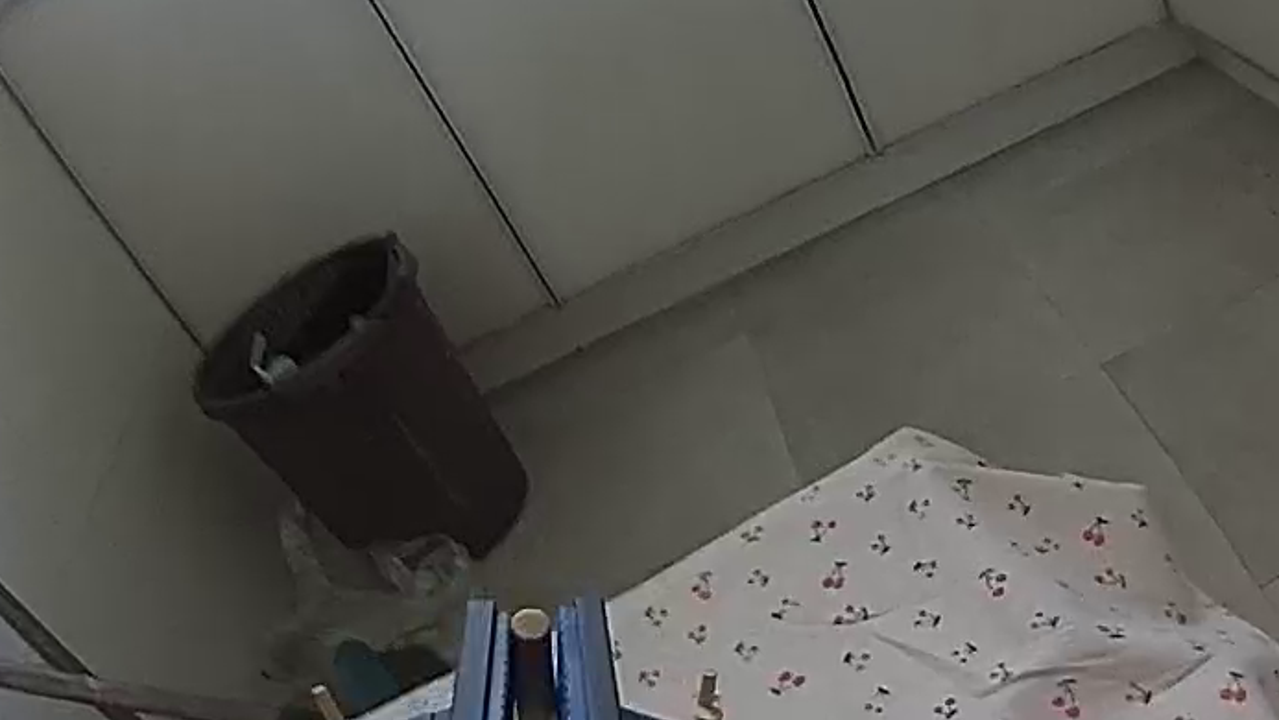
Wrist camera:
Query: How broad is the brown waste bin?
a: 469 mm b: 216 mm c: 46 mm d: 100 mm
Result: b
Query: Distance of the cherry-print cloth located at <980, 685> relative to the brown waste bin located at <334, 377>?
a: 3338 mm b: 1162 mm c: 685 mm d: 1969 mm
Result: c
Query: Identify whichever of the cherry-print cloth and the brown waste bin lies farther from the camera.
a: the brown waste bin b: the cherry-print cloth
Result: a
